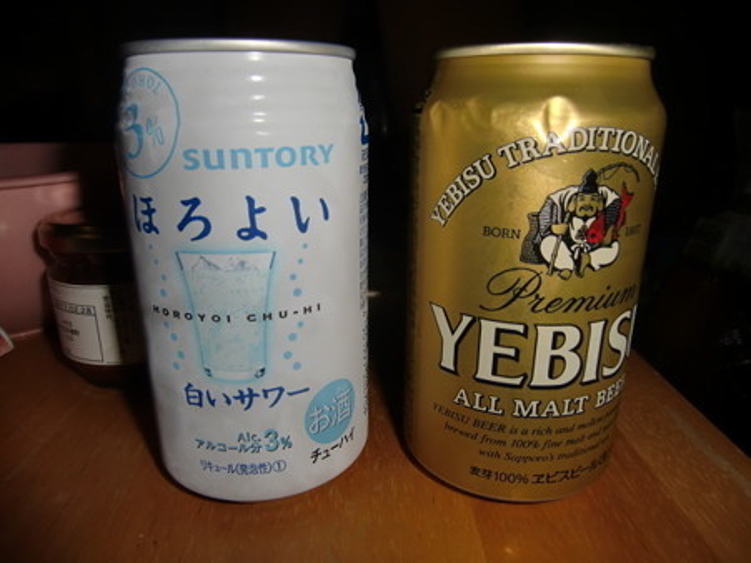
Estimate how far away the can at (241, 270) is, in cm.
15.6
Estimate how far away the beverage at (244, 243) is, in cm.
15.6
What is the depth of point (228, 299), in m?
0.123
